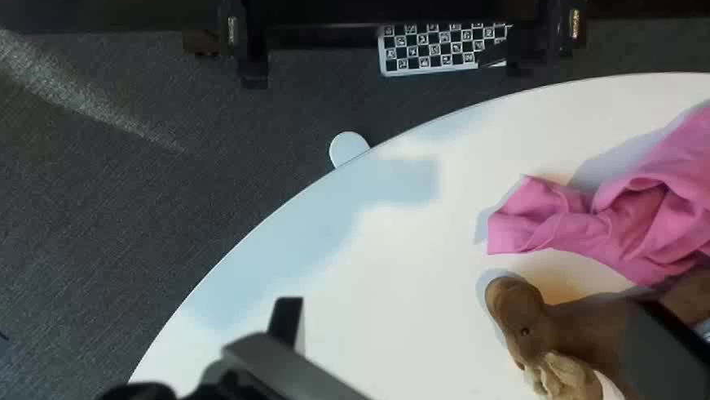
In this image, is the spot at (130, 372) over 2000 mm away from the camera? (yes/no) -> No
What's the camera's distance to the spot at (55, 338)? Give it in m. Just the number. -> 1.322
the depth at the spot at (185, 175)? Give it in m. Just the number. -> 1.273
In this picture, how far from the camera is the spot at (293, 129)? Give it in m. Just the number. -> 1.260
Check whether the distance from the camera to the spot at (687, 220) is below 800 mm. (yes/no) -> Yes
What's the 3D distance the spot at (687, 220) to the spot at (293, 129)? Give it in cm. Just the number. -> 93.0
